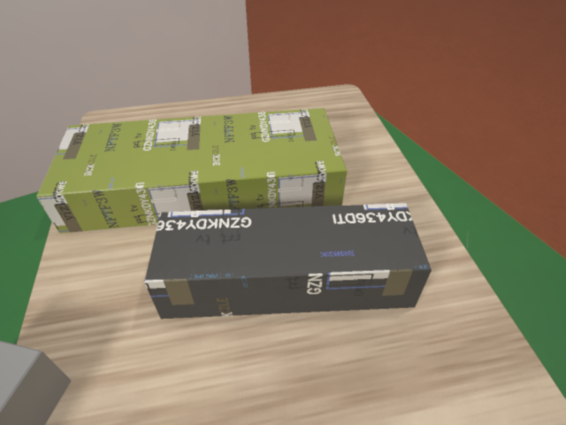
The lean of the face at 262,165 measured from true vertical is 90 deg.
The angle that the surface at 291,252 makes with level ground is 0 deg.
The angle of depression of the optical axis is 46 deg.
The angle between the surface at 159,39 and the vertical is 0 deg.
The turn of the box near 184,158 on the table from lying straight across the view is 7 deg.
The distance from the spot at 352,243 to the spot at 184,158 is 5.8 inches.
